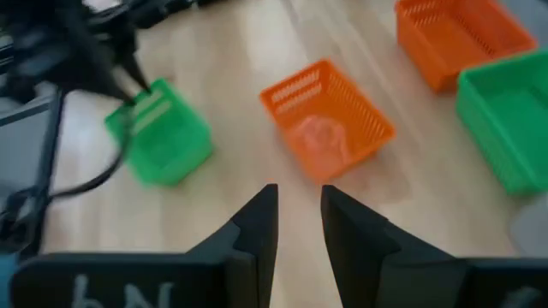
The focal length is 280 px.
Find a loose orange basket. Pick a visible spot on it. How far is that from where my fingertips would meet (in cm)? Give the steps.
Where the fingertips would meet: at (300, 201), depth ≈ 10.9 cm
Loose orange basket: at (330, 120), depth ≈ 40.4 cm
Ahead = object depth - fingertip depth = 40.4 - 10.9 = 29.5 cm
Right of the fingertips ≈ 7.2 cm
Down from the fingertips ≈ -6.9 cm
Distance = sqrt(ahead^2 + right^2 + down^2) = sqrt(29.5^2 + 7.2^2 + (-6.9)^2) = 31.1 cm
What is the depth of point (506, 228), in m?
0.306
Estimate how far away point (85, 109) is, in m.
0.520
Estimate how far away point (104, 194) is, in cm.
42.1
